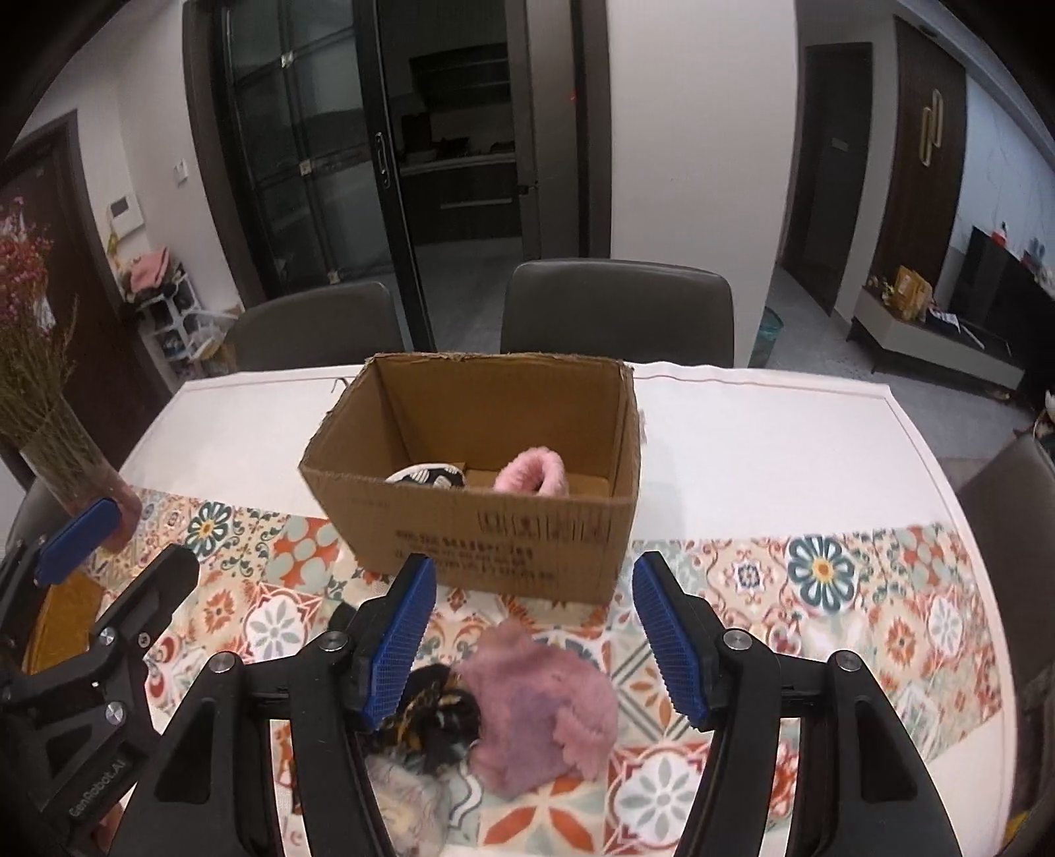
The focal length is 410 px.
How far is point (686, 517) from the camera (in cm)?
39.0
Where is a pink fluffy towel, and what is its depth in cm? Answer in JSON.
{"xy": [547, 707], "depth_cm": 26.3}
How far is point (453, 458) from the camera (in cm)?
43.4
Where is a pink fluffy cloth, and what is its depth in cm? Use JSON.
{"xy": [536, 471], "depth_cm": 37.5}
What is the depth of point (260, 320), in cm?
61.0
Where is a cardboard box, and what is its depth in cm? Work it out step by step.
Position in the image: (470, 412)
Endpoints: (458, 586), (480, 355)
Apparent size = sqrt((480 - 458)**2 + (586 - 355)**2) = 232 px
Real size ~ 19.8 cm
Depth = focal length * real size / apparent size = 410 * 19.8 / 232 = 35.0 cm
